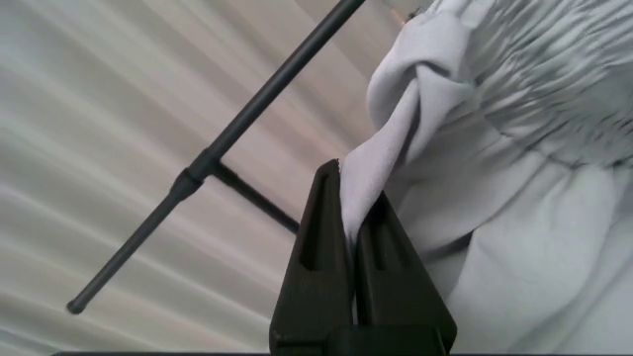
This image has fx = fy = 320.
Question: How far from the camera would you say pixel (347, 101) is?
Answer: About 118.4 centimeters.

Question: State how much farther from the camera pixel (206, 195) is than pixel (110, 133).
Answer: About 16.8 centimeters.

Question: What is the distance between the camera and pixel (35, 71)?
Answer: About 89.9 centimeters.

Question: Does pixel (237, 18) lie beyond 220 centimeters of the camera? Answer yes or no.
Answer: No.

Question: depth of pixel (324, 33)
Answer: About 48.3 centimeters.

Question: Check: pixel (102, 194) nearer than 50 centimeters to camera? Answer yes or no.
Answer: No.

Question: Tell me the distance between pixel (110, 133) and pixel (35, 71).
Answer: About 24.7 centimeters.

